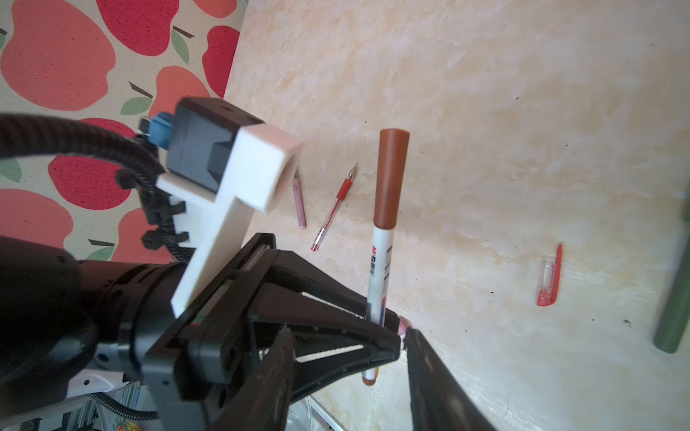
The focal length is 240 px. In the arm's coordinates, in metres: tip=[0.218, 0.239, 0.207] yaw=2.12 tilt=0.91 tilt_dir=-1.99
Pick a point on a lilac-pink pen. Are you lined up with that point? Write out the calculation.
Lilac-pink pen: pixel (298, 187)
Where the gripper would land if it went straight down: (457, 295)
Error right in the picture: about -0.231 m
Error up in the picture: about 0.151 m
Picture right, in the arm's axes = (cos(yaw), sin(yaw)) = (cos(2.12), sin(2.12)) = (-0.522, 0.853)
Picture up, in the arm's axes = (-sin(yaw), cos(yaw)) = (-0.853, -0.522)
Move = error right * picture right + error up * picture up = -0.231 * (-0.522, 0.853) + 0.151 * (-0.853, -0.522) = (-0.008, -0.276) m
Target = tip + move = (0.218, 0.239) + (-0.008, -0.276) = (0.210, -0.037) m
Distance to move = sqrt((-0.008)^2 + (-0.276)^2) = 0.276 m
Lined up (within 0.02 m)? 0.276 >= 0.02, so no
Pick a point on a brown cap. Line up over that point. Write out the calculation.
Brown cap: pixel (394, 139)
Where the gripper would land if it went straight down: (457, 295)
Error right in the picture: about 0.025 m (measured in the arm's xy plane; from this camera angle, the point appears left of the landing spot)
Error up in the picture: about 0.074 m
Picture right, in the arm's axes = (cos(yaw), sin(yaw)) = (cos(2.12), sin(2.12)) = (-0.522, 0.853)
Picture up, in the arm's axes = (-sin(yaw), cos(yaw)) = (-0.853, -0.522)
Move = error right * picture right + error up * picture up = 0.025 * (-0.522, 0.853) + 0.074 * (-0.853, -0.522) = (-0.076, -0.017) m
Target = tip + move = (0.218, 0.239) + (-0.076, -0.017) = (0.142, 0.222) m
Distance to move = sqrt((-0.076)^2 + (-0.017)^2) = 0.078 m
Lined up before the move (within 0.02 m)? 0.078 >= 0.02, so no
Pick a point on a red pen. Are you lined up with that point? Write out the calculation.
Red pen: pixel (350, 175)
Where the gripper would land if it went straight down: (457, 295)
Error right in the picture: about -0.125 m
Error up in the picture: about 0.148 m
Picture right, in the arm's axes = (cos(yaw), sin(yaw)) = (cos(2.12), sin(2.12)) = (-0.522, 0.853)
Picture up, in the arm's axes = (-sin(yaw), cos(yaw)) = (-0.853, -0.522)
Move = error right * picture right + error up * picture up = -0.125 * (-0.522, 0.853) + 0.148 * (-0.853, -0.522) = (-0.061, -0.184) m
Target = tip + move = (0.218, 0.239) + (-0.061, -0.184) = (0.157, 0.055) m
Distance to move = sqrt((-0.061)^2 + (-0.184)^2) = 0.194 m
Lined up (within 0.02 m)? 0.194 >= 0.02, so no
